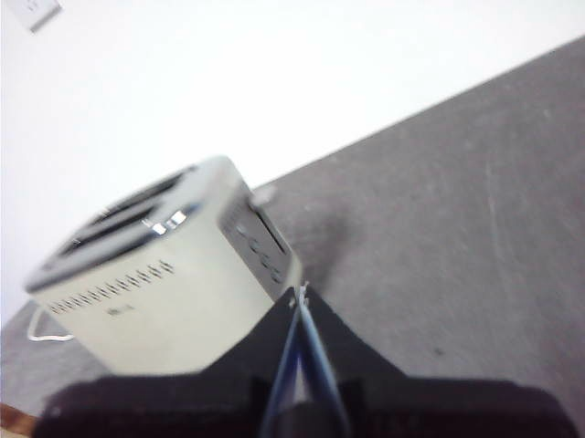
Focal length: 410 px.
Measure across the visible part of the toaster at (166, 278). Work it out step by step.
Real span ≈ 24.5 cm
Opposite edges: (83, 345), (257, 206)
Span in the image = √((257 - 83)² + (345 - 206)²) = 223 px
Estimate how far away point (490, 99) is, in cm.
64.6
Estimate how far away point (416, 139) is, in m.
0.67
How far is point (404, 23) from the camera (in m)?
0.68
